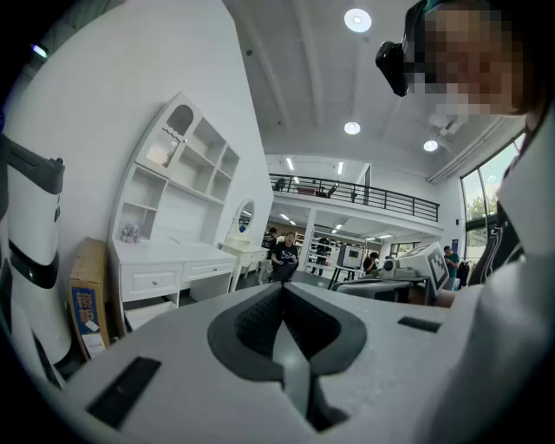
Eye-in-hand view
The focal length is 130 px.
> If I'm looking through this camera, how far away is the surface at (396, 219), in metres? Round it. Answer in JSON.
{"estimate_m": 3.74}
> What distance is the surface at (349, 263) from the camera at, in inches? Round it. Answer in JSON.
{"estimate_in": 98}
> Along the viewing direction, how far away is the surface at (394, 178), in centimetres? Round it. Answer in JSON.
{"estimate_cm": 427}
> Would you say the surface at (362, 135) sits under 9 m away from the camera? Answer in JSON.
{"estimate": true}
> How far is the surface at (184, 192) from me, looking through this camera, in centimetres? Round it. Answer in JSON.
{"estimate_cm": 118}
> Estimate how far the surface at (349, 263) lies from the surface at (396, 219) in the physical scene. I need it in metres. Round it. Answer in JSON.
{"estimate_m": 3.12}
